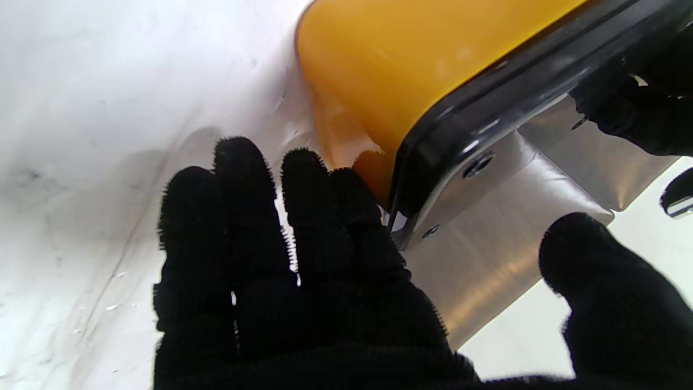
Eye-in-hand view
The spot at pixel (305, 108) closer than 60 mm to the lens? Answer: no
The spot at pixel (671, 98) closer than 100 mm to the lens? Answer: no
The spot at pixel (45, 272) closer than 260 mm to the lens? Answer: yes
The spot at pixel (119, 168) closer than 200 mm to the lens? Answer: yes
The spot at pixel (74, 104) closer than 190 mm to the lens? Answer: yes
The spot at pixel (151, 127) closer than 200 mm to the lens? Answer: yes
